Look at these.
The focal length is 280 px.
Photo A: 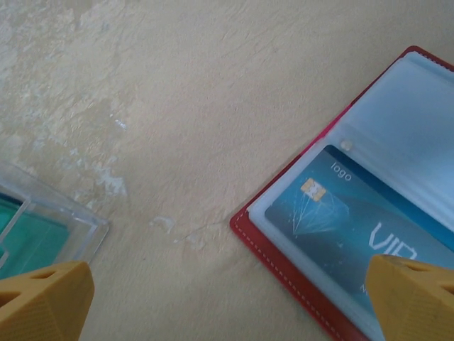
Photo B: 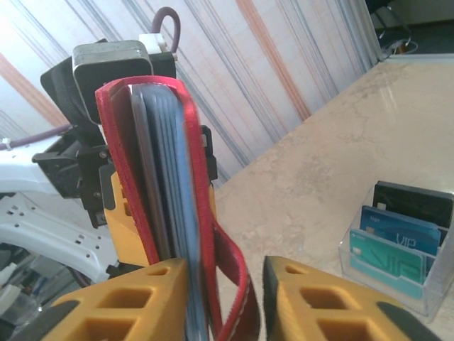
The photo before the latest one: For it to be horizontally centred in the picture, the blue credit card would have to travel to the left.
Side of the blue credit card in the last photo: right.
